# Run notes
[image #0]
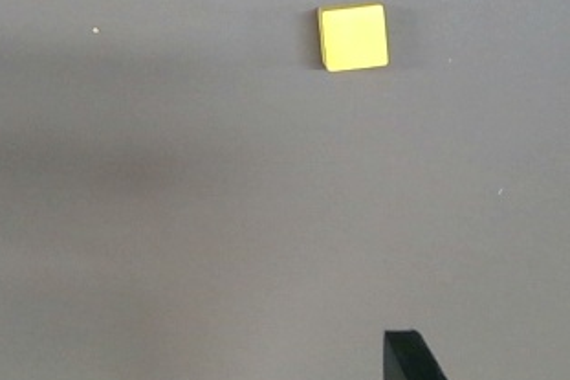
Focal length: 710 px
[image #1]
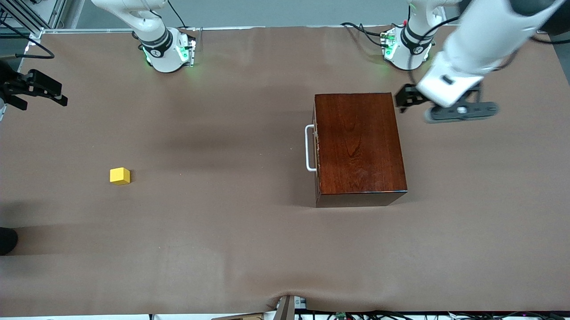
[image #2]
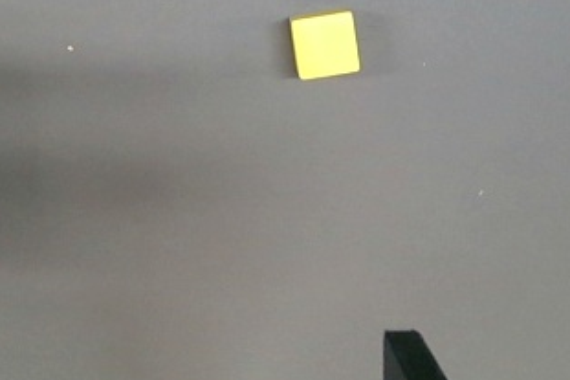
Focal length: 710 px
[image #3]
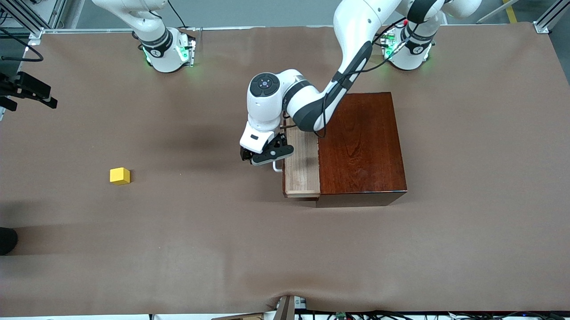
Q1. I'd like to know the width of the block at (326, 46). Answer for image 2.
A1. 50 mm.

